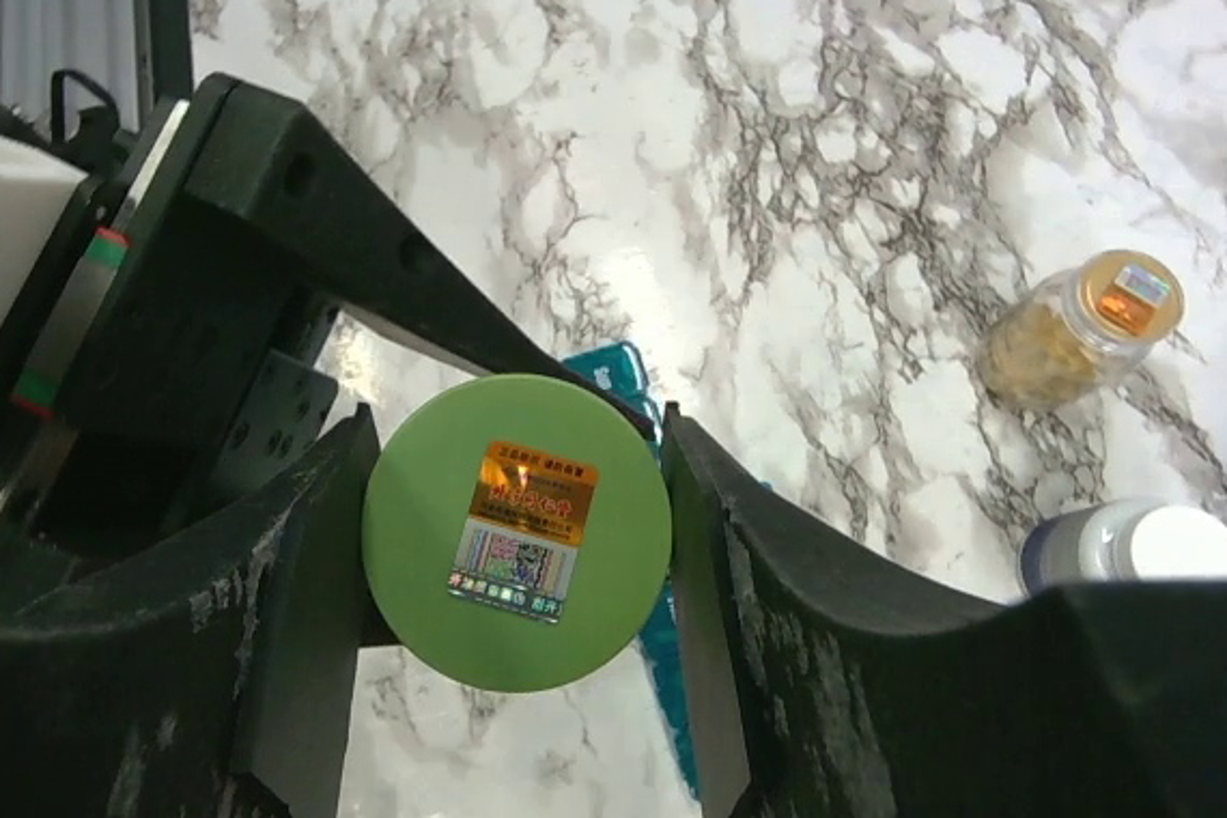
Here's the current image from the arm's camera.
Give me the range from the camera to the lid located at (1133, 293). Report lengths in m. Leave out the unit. 0.324
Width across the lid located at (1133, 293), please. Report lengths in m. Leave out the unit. 0.037
